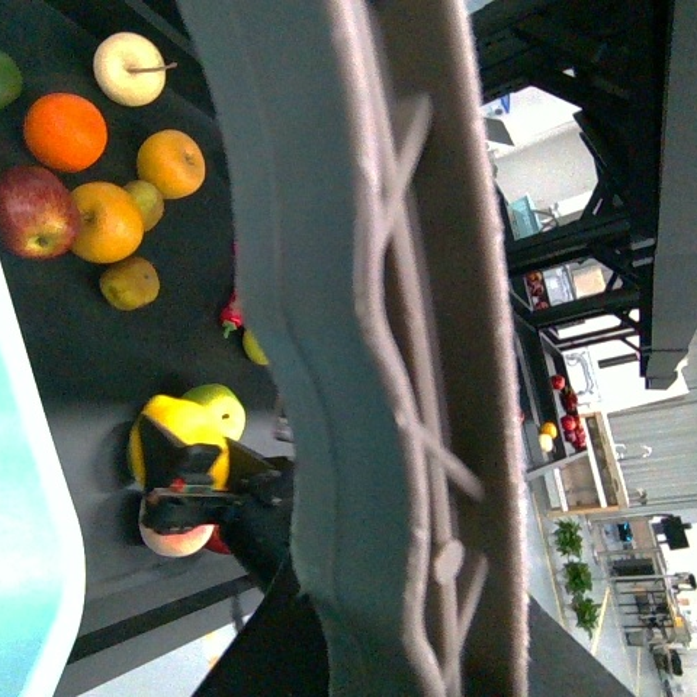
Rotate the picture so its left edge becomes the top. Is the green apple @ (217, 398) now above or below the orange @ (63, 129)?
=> below
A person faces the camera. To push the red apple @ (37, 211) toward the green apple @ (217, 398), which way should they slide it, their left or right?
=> left
